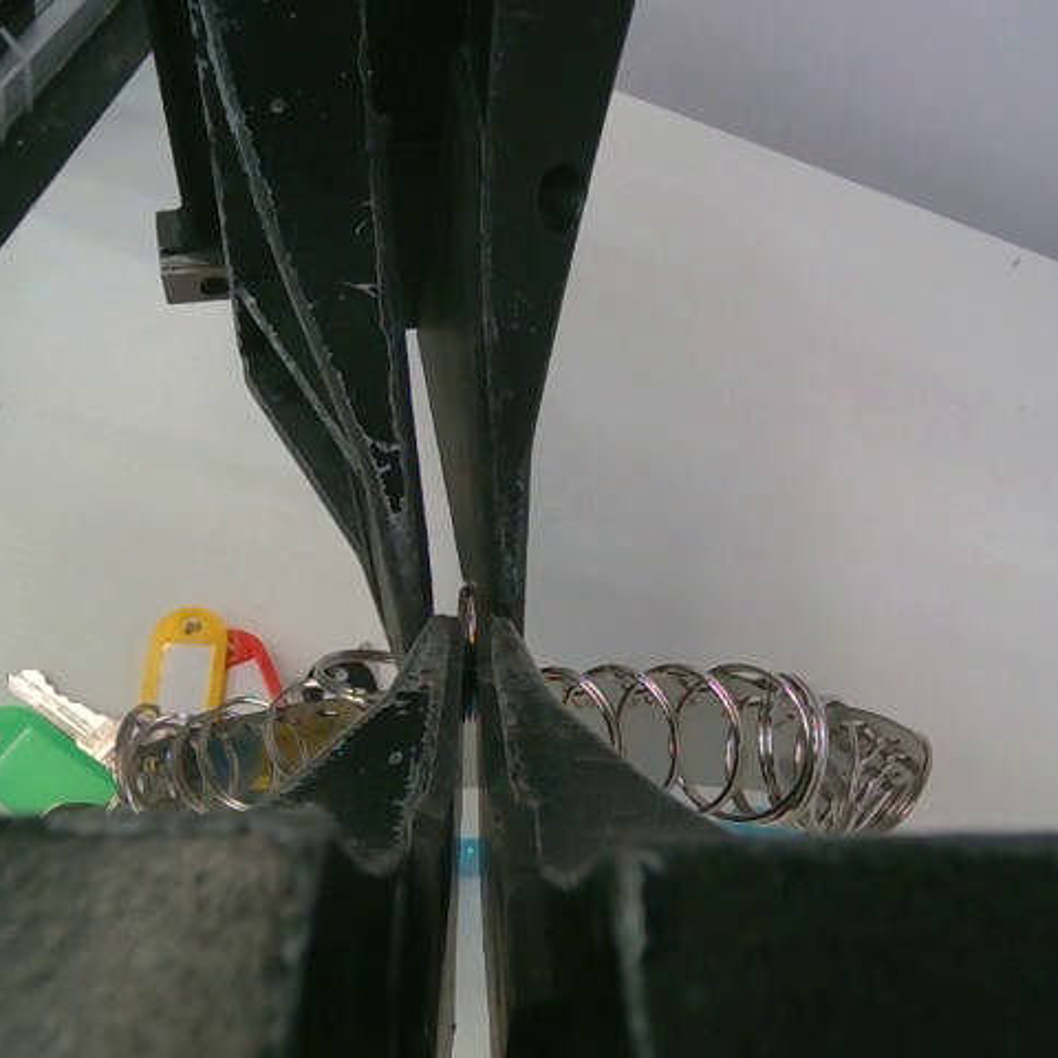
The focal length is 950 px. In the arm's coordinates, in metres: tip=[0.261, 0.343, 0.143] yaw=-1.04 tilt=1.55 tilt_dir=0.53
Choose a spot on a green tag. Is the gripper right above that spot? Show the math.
Green tag: at (29, 765)
Going straight down, the gripper lands at: (334, 896)
Gap right in the picture ≈ -0.083 m
Gap up in the picture ≈ 0.024 m
Picture right, in the arm's axes = (cos(yaw), sin(yaw)) = (cos(-1.04), sin(-1.04)) = (0.506, -0.862)
Picture up, in the arm's axes = (-sin(yaw), cos(yaw)) = (0.862, 0.506)
Move = gap right × picture right + gap up × picture up = -0.083 × (0.506, -0.862) + 0.024 × (0.862, 0.506) = (-0.021, 0.084) m
Goal = tip + move = (0.261, 0.343) + (-0.021, 0.084) = (0.240, 0.427) m
Distance to move = √((-0.021)² + 0.084²) = 0.087 m
Lined up (within 0.02 m)? 0.087 ≥ 0.02, so no
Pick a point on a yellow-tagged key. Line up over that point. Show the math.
Yellow-tagged key: at (184, 666)
Going straight down, the gripper lands at: (334, 896)
Gap right in the picture ≈ -0.050 m
Gap up in the picture ≈ 0.059 m
Picture right, in the arm's axes = (cos(yaw), sin(yaw)) = (cos(-1.04), sin(-1.04)) = (0.506, -0.862)
Picture up, in the arm's axes = (-sin(yaw), cos(yaw)) = (0.862, 0.506)
Move = gap right × picture right + gap up × picture up = -0.050 × (0.506, -0.862) + 0.059 × (0.862, 0.506) = (0.026, 0.073) m
Goal = tip + move = (0.261, 0.343) + (0.026, 0.073) = (0.287, 0.416) m
Distance to move = √(0.026² + 0.073²) = 0.077 m
Already lined up (within 0.02 m)? 0.077 ≥ 0.02, so no
